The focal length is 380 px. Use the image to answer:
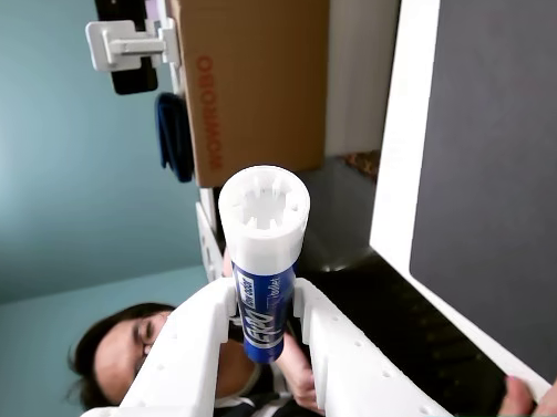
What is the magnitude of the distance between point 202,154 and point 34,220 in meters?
3.17

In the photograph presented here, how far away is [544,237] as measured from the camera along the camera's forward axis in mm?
302

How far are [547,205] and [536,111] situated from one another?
7.0 centimetres

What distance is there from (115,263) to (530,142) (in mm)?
3841

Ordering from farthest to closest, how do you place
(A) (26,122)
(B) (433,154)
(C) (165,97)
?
(A) (26,122) → (C) (165,97) → (B) (433,154)

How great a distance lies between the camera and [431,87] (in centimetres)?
39.6

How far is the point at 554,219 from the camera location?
29.2 centimetres

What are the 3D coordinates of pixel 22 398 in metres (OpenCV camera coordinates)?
(-1.898, 1.414, 2.721)

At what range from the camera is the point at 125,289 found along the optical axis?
375.5cm

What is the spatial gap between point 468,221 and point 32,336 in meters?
3.80

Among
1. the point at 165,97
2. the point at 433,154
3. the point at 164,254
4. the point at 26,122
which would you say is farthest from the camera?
the point at 164,254

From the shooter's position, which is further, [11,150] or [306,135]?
[11,150]

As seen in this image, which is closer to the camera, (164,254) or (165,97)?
(165,97)

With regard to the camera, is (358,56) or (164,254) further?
(164,254)

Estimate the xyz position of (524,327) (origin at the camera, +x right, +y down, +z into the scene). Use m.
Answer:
(0.209, 0.102, 0.331)

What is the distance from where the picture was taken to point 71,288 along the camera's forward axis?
361.6 centimetres

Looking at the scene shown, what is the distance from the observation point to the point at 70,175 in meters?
3.15

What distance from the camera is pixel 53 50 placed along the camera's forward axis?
9.038 feet

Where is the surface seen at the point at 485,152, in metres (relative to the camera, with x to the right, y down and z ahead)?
(0.178, -0.048, 0.343)

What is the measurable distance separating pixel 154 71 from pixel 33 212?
310.2 centimetres

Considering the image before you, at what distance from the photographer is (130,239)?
3603 millimetres

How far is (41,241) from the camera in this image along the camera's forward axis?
3.32 m

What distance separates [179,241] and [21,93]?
5.845 feet
